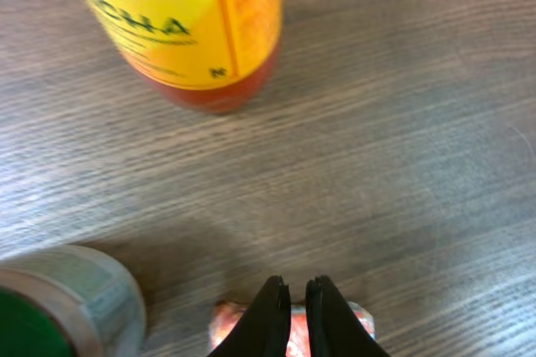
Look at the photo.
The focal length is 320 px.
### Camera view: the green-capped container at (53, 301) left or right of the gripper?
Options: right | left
left

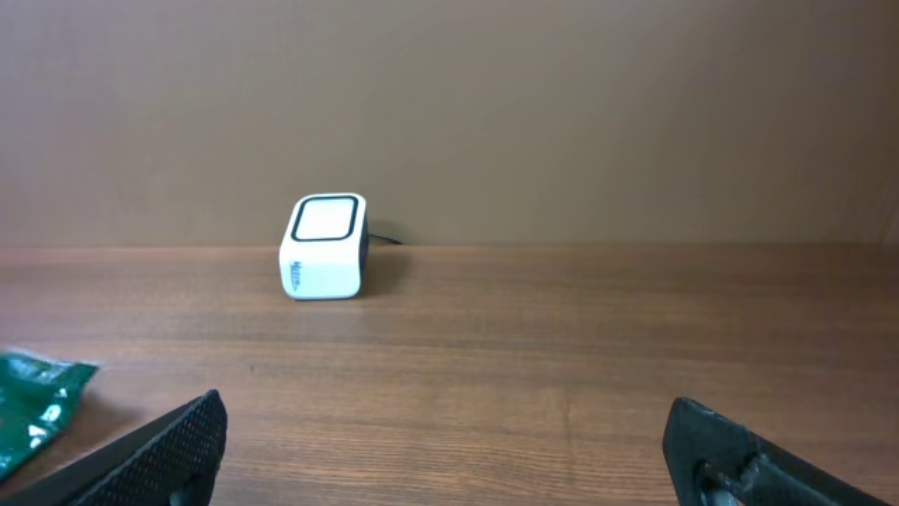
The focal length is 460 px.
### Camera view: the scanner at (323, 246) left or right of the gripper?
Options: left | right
left

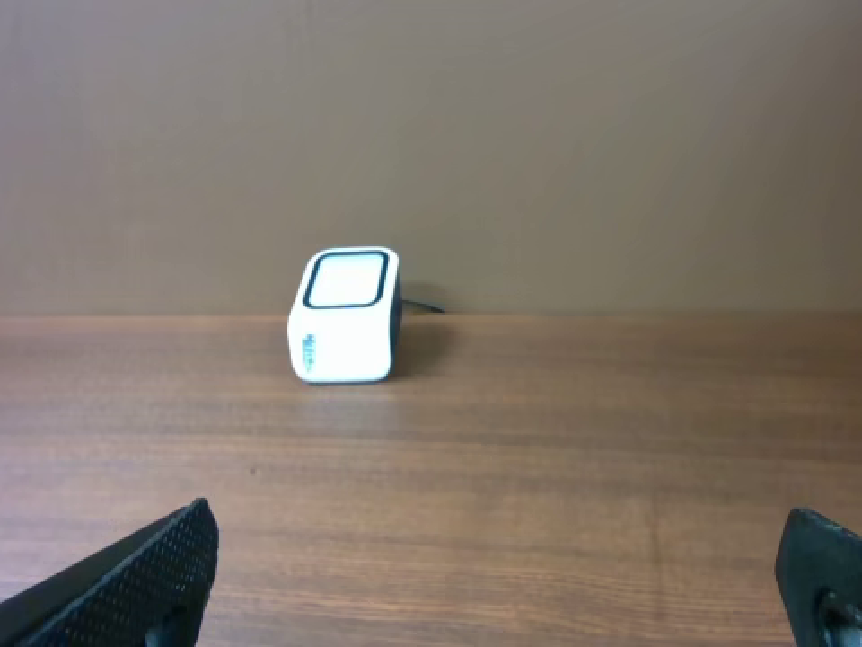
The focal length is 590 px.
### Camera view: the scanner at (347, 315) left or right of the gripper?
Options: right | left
left

